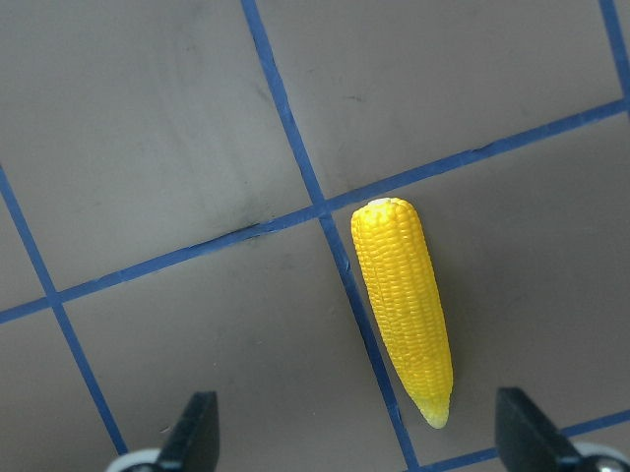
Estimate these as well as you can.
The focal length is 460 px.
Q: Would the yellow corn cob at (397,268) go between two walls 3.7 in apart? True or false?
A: true
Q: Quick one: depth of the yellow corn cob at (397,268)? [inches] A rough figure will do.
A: about 12 in
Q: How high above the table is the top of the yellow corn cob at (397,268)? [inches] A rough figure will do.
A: about 2 in
